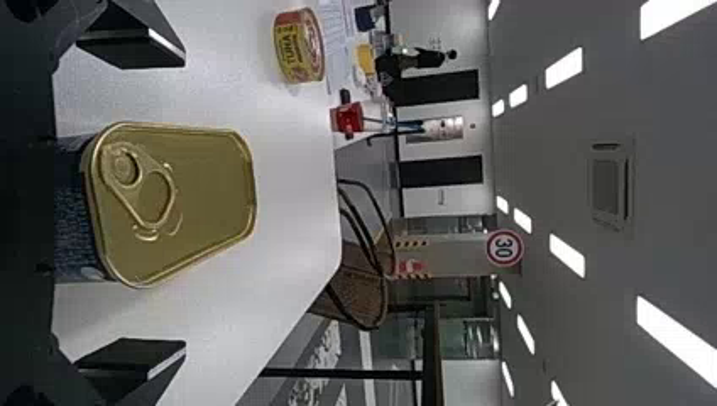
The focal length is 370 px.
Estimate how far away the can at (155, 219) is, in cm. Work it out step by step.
Real size ≈ 5.7 cm
Edge pixels: (155, 126), (155, 285)
Size in the image = 285 - 126 = 159 px
Depth = focal length * real size / size in the image = 370 * 5.7 / 159 = 13.3 cm
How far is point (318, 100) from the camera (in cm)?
51.9
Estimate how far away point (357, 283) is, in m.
1.50
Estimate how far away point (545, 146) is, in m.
5.51
